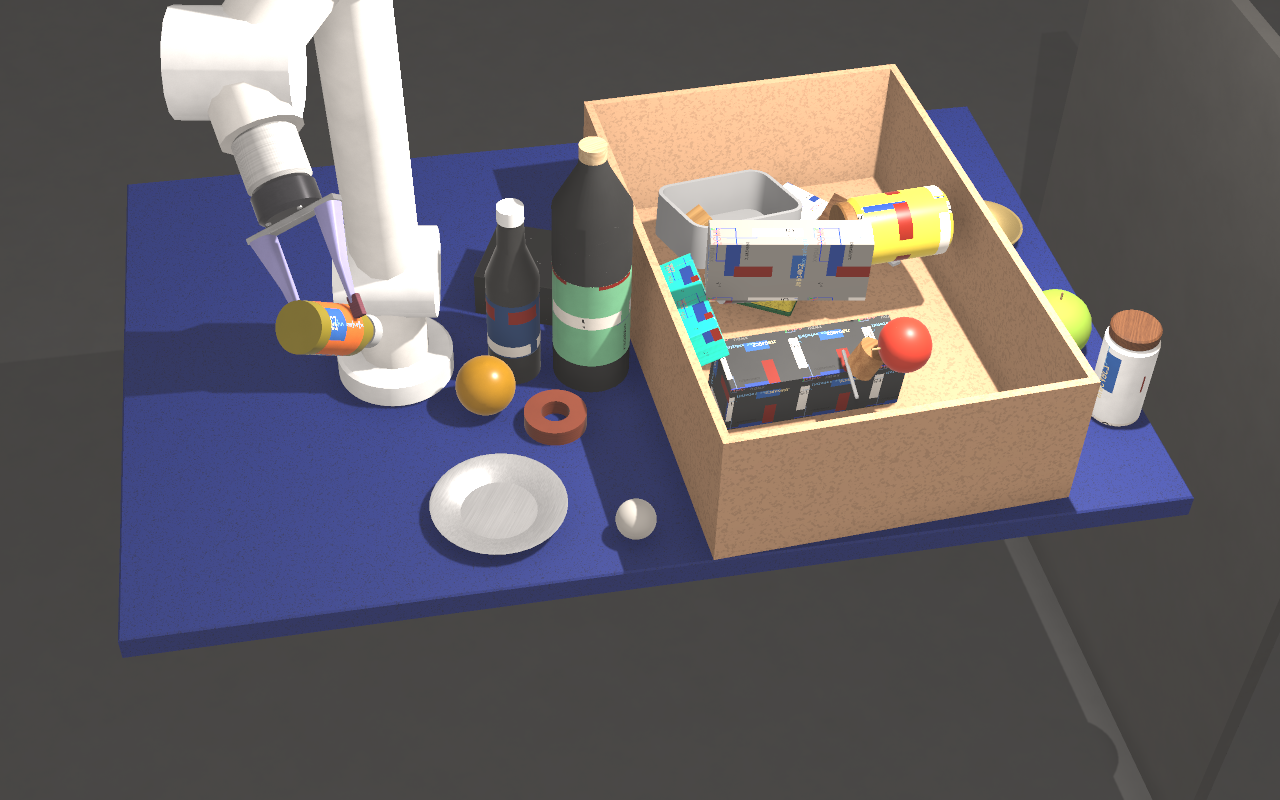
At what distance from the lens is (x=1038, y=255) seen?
220.7cm

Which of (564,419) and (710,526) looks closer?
(710,526)

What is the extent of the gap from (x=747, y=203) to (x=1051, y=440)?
55.3 centimetres

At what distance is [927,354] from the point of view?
1.862 m

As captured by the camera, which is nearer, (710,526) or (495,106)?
(710,526)

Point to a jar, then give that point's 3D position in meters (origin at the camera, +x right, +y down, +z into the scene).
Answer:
(1126, 366), at (0.530, -0.036, 1.918)

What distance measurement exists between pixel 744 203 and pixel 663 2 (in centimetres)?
190.0

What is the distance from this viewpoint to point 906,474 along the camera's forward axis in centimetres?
181.0

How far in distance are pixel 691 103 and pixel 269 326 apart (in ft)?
1.894

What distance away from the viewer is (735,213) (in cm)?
219.4

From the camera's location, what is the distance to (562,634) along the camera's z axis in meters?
2.658

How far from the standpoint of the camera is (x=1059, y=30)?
3941 millimetres

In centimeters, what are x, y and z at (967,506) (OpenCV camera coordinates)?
(34.8, 11.3, 187.2)

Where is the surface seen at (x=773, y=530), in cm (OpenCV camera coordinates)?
(13.8, 13.5, 181.8)

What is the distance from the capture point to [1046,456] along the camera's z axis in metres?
1.848

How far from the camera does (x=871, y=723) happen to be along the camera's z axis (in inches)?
100.55

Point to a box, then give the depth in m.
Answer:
(798, 374), 1.922 m

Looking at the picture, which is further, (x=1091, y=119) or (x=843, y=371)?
(x=1091, y=119)

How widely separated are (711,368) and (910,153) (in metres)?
0.422
